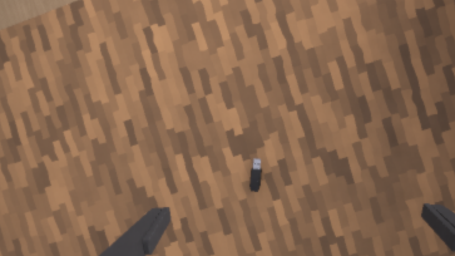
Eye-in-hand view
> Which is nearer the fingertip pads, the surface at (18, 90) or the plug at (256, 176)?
plug at (256, 176)
